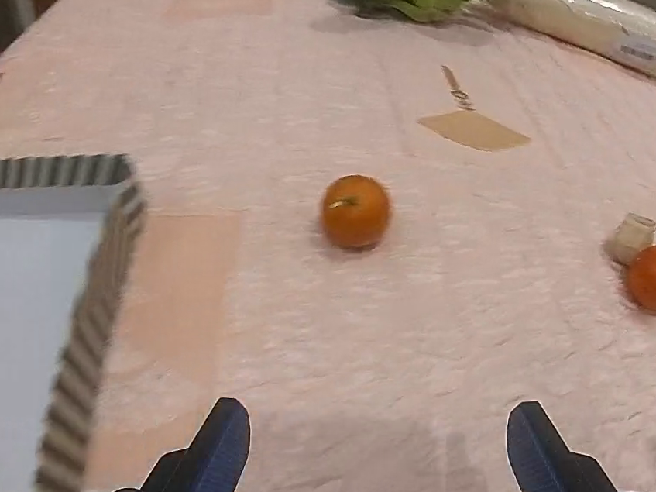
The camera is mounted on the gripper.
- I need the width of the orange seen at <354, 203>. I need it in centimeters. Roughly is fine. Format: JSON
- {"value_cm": 3}
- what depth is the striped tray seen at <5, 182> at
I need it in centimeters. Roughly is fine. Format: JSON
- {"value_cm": 19}
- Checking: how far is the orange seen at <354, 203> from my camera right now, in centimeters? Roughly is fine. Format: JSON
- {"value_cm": 21}
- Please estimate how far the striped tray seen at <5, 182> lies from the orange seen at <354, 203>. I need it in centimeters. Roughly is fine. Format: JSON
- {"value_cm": 19}
